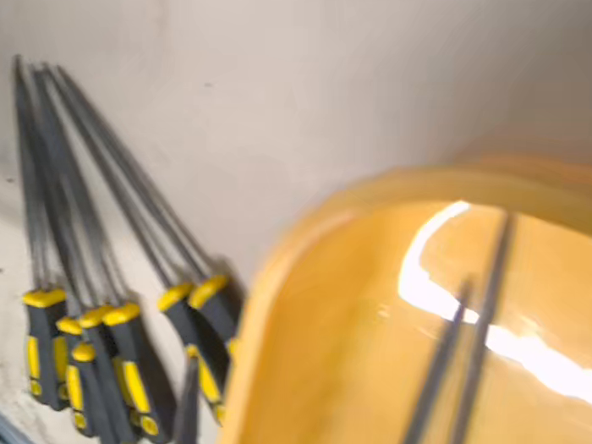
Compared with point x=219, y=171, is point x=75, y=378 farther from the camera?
Yes
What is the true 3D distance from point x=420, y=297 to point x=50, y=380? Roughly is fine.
About 202 mm, straight-line.
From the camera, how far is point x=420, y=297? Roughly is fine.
About 189 mm from the camera.
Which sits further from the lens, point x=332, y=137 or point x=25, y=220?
I think point x=25, y=220.
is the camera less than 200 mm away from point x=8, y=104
No
